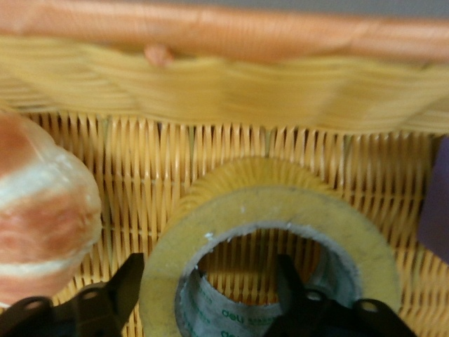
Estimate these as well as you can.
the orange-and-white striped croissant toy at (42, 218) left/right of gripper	Left
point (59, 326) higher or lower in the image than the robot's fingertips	Lower
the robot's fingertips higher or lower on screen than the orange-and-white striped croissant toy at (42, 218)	Lower
